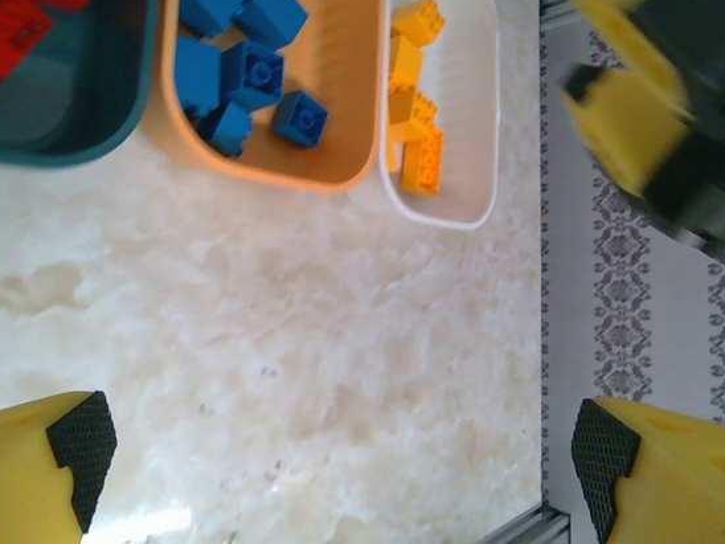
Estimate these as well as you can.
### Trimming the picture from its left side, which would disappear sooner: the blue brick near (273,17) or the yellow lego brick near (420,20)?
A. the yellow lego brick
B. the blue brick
B

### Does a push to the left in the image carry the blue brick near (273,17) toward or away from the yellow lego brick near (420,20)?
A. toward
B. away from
B

